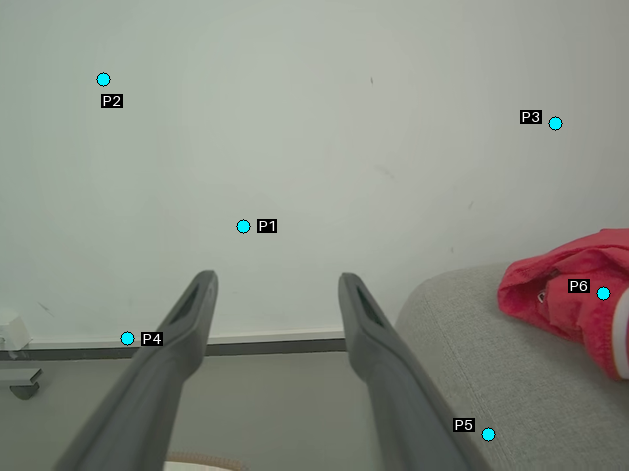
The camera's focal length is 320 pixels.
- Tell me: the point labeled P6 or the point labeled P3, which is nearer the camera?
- The point labeled P6
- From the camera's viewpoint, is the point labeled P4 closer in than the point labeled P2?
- No
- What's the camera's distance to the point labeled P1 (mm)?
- Approximately 683 mm
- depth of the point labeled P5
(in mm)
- Approximately 254 mm
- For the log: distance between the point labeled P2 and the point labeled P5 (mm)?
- Approximately 772 mm
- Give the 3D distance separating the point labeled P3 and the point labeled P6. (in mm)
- Approximately 467 mm
